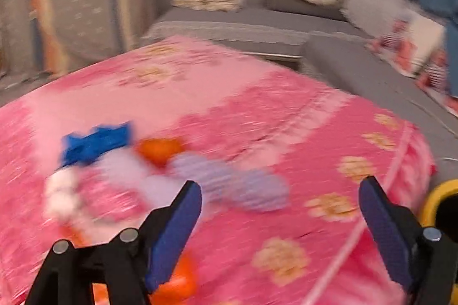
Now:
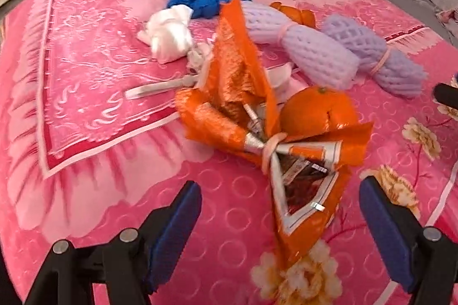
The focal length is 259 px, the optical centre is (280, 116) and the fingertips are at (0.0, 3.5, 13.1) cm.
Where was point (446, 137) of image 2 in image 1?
[316, 246]
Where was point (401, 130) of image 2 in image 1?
[251, 259]
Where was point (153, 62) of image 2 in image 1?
[55, 224]
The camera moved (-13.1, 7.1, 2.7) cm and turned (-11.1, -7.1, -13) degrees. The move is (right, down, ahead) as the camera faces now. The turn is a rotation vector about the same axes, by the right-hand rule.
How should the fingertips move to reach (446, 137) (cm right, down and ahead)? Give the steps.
Match in image 1: (316, 246)
Lens distortion: too large to triangulate
Depth by eye ≈ 22.4 cm
Right of the camera ≈ 16.9 cm
Down from the camera ≈ 2.2 cm
Offset = (right, down, depth) - fingertips = (16.9, 2.2, 22.4) - (0.0, 3.5, 13.1) = (16.9, -1.3, 9.3) cm
Between the fingers? no
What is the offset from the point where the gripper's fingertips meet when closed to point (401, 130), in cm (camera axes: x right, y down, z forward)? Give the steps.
Match in image 1: (251, 259)
Lens distortion: too large to triangulate
Depth by eye ≈ 21.5 cm
Right of the camera ≈ 10.9 cm
Down from the camera ≈ 1.3 cm
Offset = (right, down, depth) - fingertips = (10.9, 1.3, 21.5) - (0.0, 3.5, 13.1) = (10.9, -2.2, 8.4) cm
Between the fingers? no
